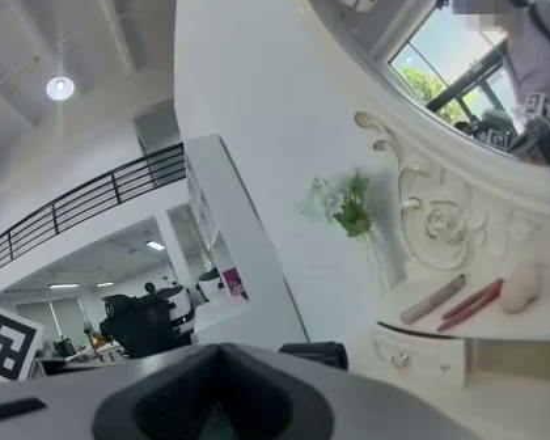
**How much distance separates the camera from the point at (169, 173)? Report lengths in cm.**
Roughly 327.0 cm

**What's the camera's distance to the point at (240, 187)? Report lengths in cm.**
Roughly 125.0 cm

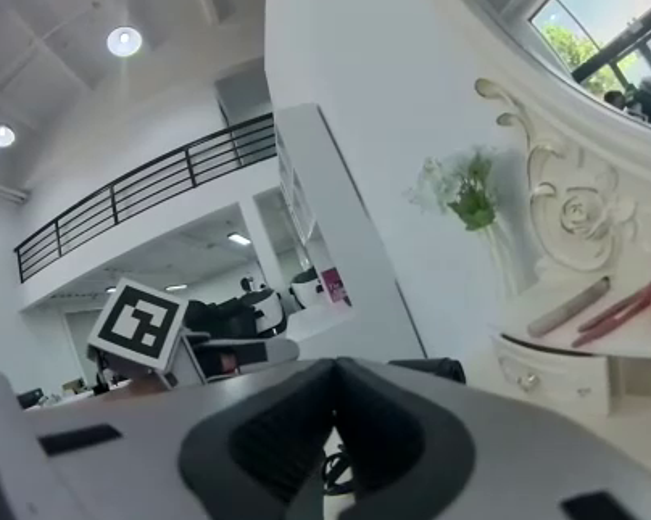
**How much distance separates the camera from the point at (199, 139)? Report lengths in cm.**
Roughly 342.8 cm

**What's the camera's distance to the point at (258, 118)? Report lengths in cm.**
Roughly 345.4 cm

